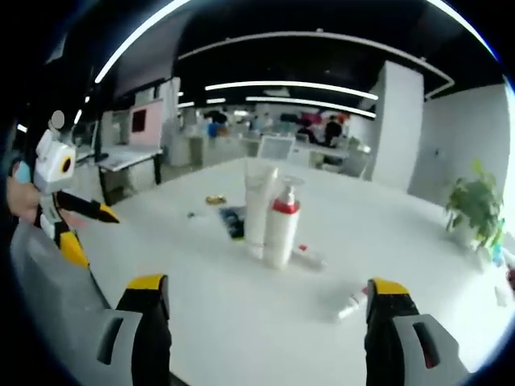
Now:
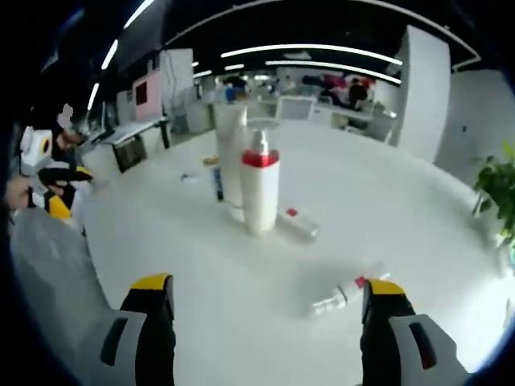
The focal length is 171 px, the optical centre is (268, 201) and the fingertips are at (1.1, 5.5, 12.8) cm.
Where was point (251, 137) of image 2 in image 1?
[280, 189]
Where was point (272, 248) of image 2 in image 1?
[290, 277]
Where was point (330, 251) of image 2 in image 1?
[337, 274]
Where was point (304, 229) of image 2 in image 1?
[316, 260]
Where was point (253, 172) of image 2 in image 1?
[281, 217]
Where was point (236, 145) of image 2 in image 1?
[265, 195]
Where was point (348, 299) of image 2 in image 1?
[360, 303]
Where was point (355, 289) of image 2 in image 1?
[364, 295]
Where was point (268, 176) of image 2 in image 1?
[292, 221]
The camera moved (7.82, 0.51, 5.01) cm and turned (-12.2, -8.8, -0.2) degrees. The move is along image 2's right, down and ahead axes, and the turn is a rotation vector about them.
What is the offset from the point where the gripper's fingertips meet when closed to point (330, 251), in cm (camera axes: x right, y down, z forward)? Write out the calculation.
Match in image 1: (337, 274)
Lens distortion: too large to triangulate
Depth ≈ 23.9 cm
Right of the camera ≈ 9.4 cm
Down from the camera ≈ 7.6 cm
From the fingertips = (right, down, depth) − fingertips = (9.4, 7.6, 23.9) − (1.1, 5.5, 12.8) = (8.3, 2.1, 11.1) cm
Between the fingers? no
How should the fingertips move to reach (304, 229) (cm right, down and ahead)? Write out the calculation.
Match in image 1: (316, 260)
Lens distortion: too large to triangulate
Depth ≈ 24.6 cm
Right of the camera ≈ 5.4 cm
Down from the camera ≈ 4.2 cm
From the fingertips = (right, down, depth) − fingertips = (5.4, 4.2, 24.6) − (1.1, 5.5, 12.8) = (4.3, -1.3, 11.8) cm
Between the fingers? no
